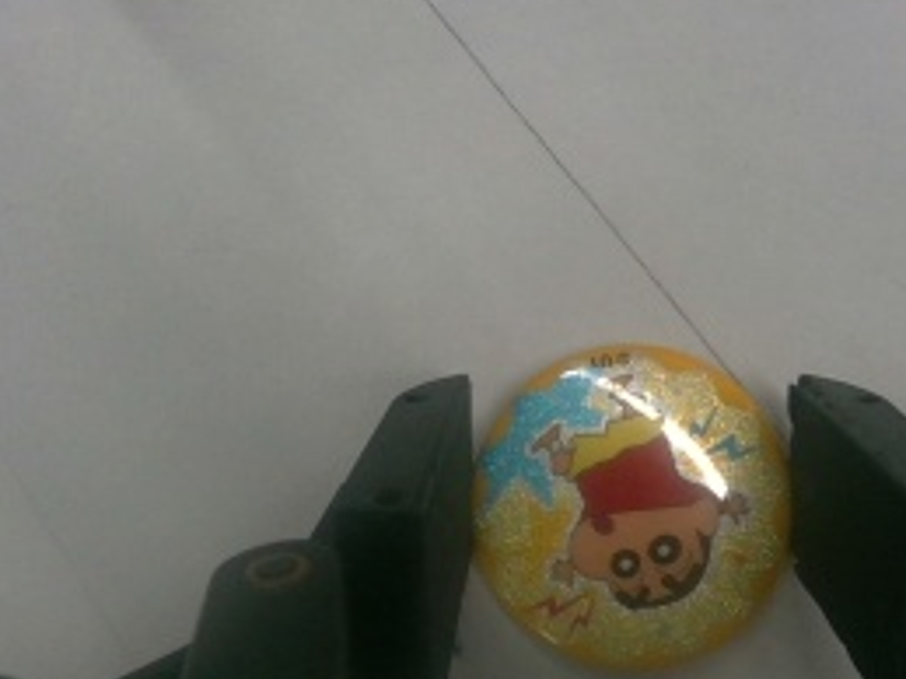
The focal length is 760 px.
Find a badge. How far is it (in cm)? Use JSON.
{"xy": [631, 481], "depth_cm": 8.6}
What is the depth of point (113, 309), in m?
0.114
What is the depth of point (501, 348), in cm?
11.2
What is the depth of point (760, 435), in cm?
8.8
